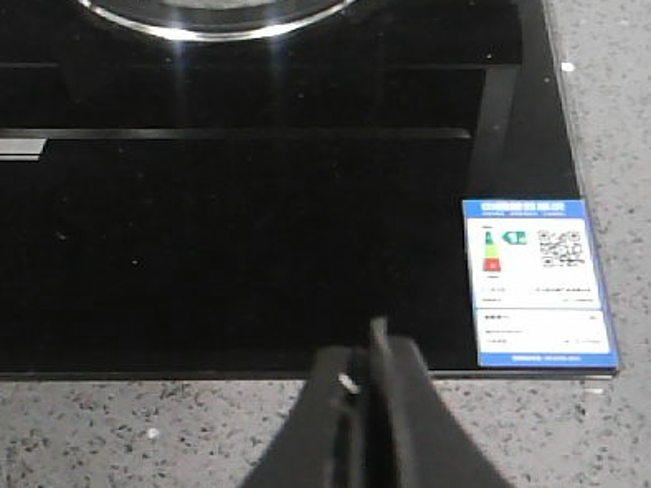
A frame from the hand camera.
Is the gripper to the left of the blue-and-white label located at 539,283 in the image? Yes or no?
Yes.
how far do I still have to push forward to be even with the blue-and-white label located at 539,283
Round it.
Approx. 16 centimeters.
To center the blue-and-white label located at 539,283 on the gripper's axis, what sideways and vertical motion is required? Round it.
6 centimeters to the right, 6 centimeters down.
